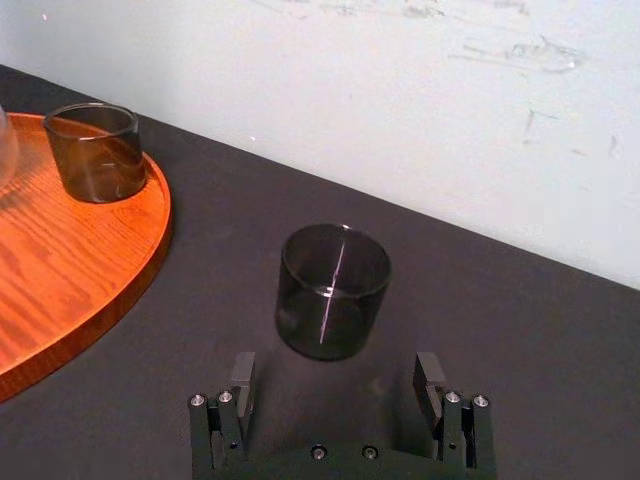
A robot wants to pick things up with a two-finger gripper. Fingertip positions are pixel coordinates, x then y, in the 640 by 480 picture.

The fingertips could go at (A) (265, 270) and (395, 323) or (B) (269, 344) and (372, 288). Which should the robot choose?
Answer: A

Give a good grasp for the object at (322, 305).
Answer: [[264, 274], [398, 304]]

